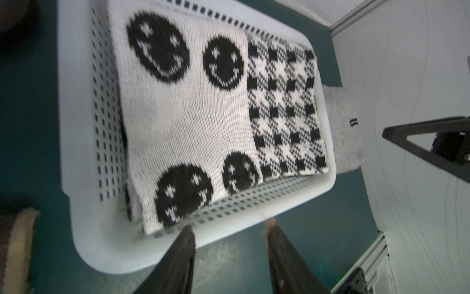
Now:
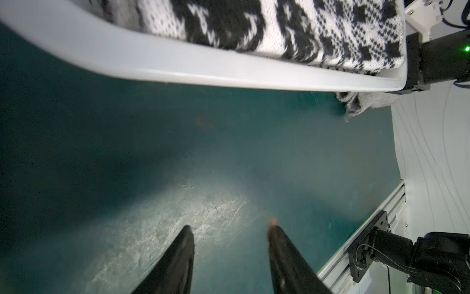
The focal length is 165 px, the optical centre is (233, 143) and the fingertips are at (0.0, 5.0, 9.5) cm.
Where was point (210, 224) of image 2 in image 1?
out of view
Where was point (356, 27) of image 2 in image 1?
[293, 147]
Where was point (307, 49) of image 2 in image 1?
[247, 188]
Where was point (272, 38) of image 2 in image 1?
[218, 195]
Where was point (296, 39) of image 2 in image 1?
[237, 185]
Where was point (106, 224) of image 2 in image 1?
out of view
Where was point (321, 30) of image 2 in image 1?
[262, 162]
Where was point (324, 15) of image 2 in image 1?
[264, 151]
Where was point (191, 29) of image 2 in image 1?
[166, 222]
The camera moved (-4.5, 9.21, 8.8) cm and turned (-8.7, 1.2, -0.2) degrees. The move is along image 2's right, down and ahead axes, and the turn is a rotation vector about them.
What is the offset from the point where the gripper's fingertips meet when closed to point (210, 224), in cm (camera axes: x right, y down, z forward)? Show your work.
Same point in image 1: out of view, so can't triangulate
Estimated depth ~ 17.2 cm
Right of the camera ~ -2.4 cm
Down from the camera ~ 7.9 cm
Offset = (right, down, depth) - fingertips = (-2.4, 7.9, 17.2) - (0.0, 5.0, 9.5) = (-2.4, 2.9, 7.7) cm
If I closed now, would that point be between the fingertips? no
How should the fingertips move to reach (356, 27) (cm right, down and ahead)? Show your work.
Same point in image 1: (293, 147)
Lens distortion: small, but non-square pixels can throw off triangulation
Estimated depth ~ 18.6 cm
Right of the camera ~ 14.0 cm
Down from the camera ~ -12.3 cm
Offset = (right, down, depth) - fingertips = (14.0, -12.3, 18.6) - (0.0, 5.0, 9.5) = (14.0, -17.3, 9.1) cm
If I closed now, would that point be between the fingertips? no
